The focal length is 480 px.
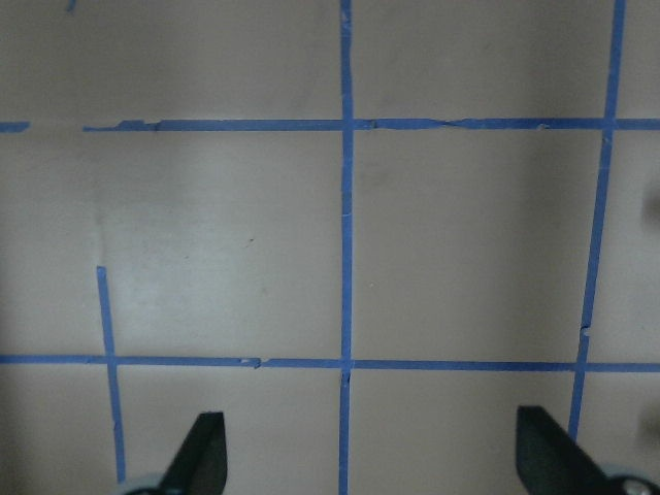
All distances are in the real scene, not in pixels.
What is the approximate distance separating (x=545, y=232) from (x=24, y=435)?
59.2cm

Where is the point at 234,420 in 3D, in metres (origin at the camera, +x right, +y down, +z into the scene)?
(-0.105, 0.185, 0.514)

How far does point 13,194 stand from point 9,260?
6.8 cm

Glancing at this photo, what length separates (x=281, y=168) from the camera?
1.494 ft

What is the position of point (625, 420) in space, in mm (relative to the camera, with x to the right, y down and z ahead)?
(306, 180, 498)

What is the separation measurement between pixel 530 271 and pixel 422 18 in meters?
0.26

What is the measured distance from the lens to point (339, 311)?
48.4 cm

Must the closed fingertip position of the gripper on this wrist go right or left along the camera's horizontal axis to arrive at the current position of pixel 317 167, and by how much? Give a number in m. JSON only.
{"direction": "left", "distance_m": 0.026}

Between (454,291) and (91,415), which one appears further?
(91,415)

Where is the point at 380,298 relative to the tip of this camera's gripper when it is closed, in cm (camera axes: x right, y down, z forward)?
(3.6, -0.7, 31.9)

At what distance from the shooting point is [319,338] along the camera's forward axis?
49.1 centimetres

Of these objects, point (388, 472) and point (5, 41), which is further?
point (388, 472)

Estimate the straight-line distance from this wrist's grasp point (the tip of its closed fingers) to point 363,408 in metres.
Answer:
0.36

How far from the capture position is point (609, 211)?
0.45m

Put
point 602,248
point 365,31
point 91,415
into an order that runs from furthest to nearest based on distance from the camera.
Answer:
point 91,415, point 602,248, point 365,31

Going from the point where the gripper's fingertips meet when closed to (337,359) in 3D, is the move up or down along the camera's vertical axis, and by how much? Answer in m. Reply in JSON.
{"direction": "down", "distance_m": 0.058}

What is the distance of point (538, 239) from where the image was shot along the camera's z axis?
0.46m

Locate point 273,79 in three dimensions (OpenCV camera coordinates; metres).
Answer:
(-0.053, -0.153, 0.439)

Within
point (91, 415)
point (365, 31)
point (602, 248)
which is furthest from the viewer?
point (91, 415)

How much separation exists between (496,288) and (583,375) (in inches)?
5.21

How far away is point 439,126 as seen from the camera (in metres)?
0.44

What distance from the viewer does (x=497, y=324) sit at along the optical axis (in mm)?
481

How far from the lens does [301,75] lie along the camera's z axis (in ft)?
1.43

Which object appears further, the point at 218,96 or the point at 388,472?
the point at 388,472

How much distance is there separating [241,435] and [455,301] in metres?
0.27

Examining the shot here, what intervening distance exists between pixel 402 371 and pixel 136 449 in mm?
304

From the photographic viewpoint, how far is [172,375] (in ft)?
1.66
